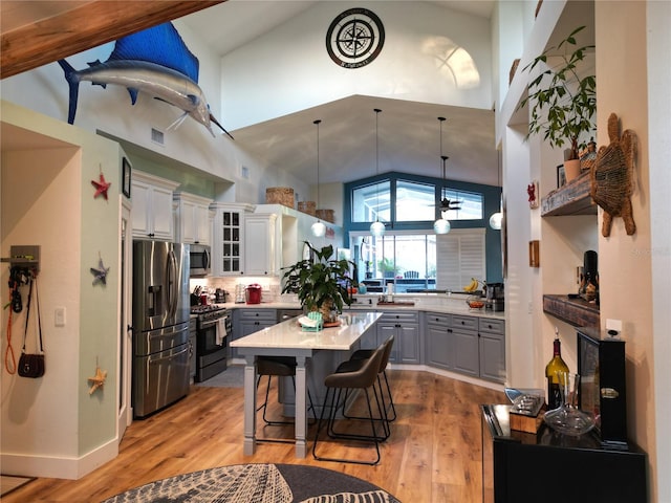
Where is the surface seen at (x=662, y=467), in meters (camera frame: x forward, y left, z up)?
(1.26, -0.97, -0.64)

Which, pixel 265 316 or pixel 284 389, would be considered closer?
pixel 284 389

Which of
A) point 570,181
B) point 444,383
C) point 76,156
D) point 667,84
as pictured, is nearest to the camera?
point 667,84

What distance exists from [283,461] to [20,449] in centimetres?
183

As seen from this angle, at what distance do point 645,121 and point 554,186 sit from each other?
1.63 m

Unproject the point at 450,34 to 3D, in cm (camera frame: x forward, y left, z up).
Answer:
(552, -149, 281)

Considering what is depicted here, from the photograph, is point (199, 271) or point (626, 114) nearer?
point (626, 114)

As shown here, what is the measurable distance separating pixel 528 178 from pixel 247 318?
4273 millimetres

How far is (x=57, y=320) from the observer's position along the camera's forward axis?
2975 millimetres

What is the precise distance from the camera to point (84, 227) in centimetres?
300

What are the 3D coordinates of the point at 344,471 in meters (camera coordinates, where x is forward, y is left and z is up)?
(2.99, -0.06, -1.54)

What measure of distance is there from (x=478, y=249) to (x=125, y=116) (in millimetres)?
8498

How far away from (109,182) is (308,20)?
435 centimetres

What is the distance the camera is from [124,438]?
11.8 feet

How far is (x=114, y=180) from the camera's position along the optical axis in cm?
323

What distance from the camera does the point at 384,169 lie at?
36.1 feet

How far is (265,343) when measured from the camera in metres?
3.26

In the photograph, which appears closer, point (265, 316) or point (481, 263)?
point (265, 316)

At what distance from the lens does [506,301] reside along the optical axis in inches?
177

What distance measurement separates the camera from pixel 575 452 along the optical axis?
55.4 inches

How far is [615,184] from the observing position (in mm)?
1417

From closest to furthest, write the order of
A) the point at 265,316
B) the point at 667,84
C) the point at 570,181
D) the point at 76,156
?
the point at 667,84 < the point at 570,181 < the point at 76,156 < the point at 265,316

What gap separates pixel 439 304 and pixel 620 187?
479 cm
